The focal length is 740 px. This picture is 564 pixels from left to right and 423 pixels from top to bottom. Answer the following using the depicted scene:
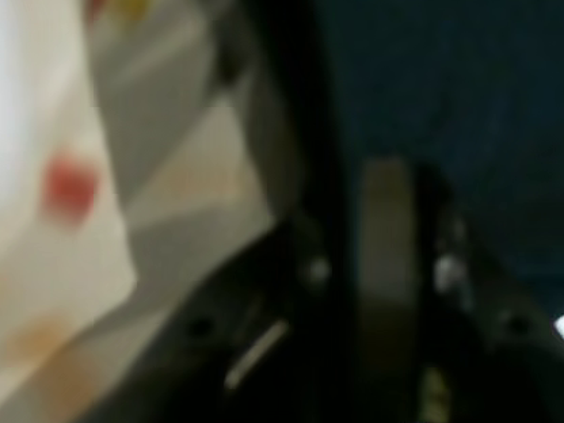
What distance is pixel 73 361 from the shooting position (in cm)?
10.7

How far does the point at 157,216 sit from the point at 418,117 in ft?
0.16

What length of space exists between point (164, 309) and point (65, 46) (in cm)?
4.1

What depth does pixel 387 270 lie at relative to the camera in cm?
9.6

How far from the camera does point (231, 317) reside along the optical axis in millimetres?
88

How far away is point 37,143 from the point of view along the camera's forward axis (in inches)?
4.33

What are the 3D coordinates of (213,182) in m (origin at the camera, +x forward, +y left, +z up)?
(0.119, 0.010, 0.004)

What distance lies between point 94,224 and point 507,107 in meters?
0.07

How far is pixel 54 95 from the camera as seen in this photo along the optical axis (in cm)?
11.1

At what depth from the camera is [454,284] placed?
0.09 metres

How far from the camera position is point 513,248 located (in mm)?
133

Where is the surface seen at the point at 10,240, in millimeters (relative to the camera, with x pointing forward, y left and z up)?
(105, 36, -4)

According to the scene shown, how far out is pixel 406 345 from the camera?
0.10 metres

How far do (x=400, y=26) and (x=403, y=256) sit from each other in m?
0.05

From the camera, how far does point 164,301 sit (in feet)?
0.38

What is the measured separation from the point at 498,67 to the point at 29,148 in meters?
0.08

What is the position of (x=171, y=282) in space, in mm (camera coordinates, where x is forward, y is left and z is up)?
(115, 16, -11)
